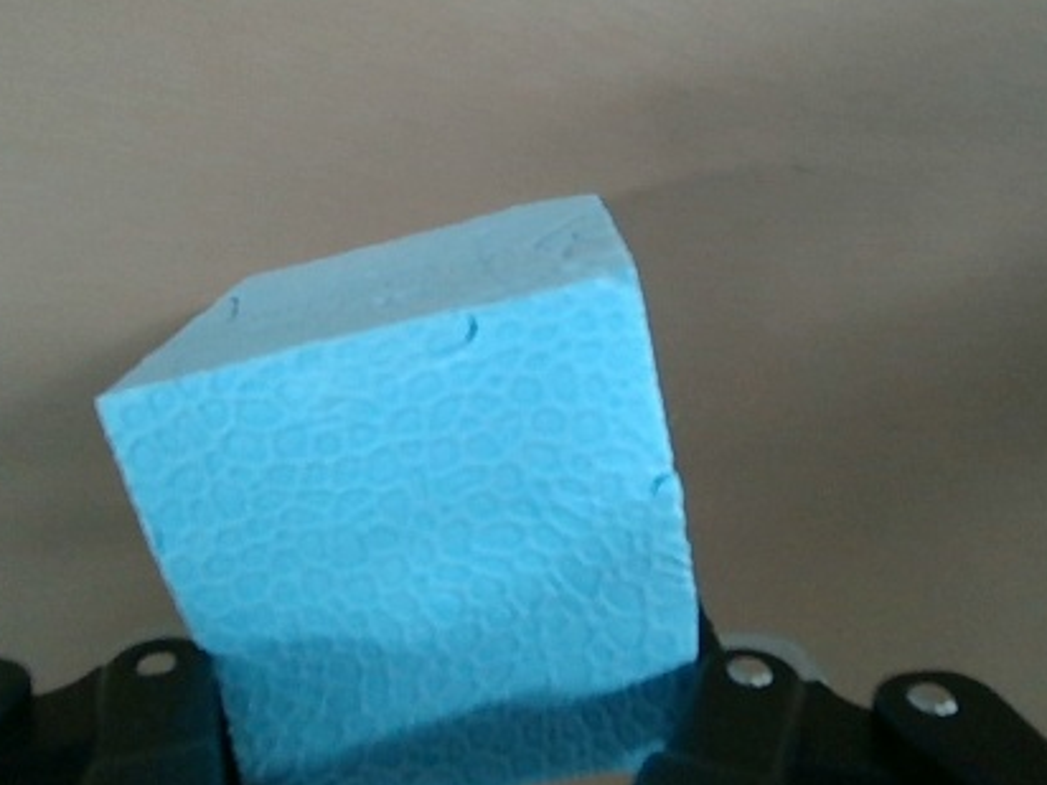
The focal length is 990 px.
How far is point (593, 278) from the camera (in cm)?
11.8
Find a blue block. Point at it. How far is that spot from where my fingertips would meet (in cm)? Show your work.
Where the fingertips would meet: at (477, 619), depth ≈ 16.4 cm
Blue block: at (397, 458), depth ≈ 12.0 cm
Ahead = object depth − fingertip depth = 12.0 − 16.4 = -4.4 cm
Right of the fingertips ≈ -0.7 cm
Down from the fingertips ≈ -3.6 cm
Distance = √(ahead² + right² + down²) = √((-4.4)² + (-0.7)² + (-3.6)²) = 5.7 cm
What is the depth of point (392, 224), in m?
0.195
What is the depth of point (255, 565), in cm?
11.9
